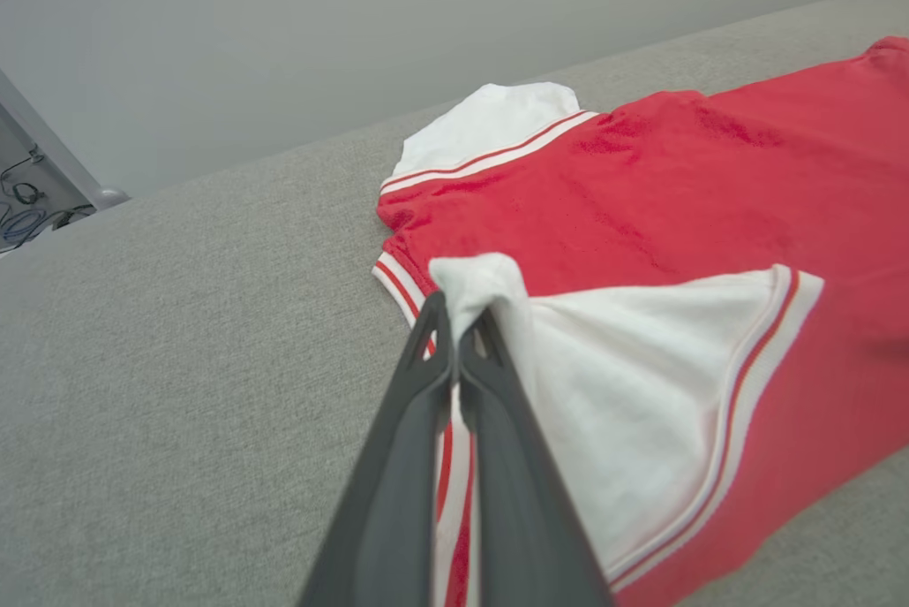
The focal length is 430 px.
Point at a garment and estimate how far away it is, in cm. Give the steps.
Pixel: (743, 237)
Endpoints: (634, 103), (876, 461)
Apparent span = √((876 − 634)² + (461 − 103)²) = 432 px
Real span ≈ 23.7 cm
Depth = focal length × real span / apparent span = 430 × 23.7 / 432 = 23.6 cm
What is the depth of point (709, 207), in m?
0.246
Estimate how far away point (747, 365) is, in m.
0.169
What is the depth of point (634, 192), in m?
0.263
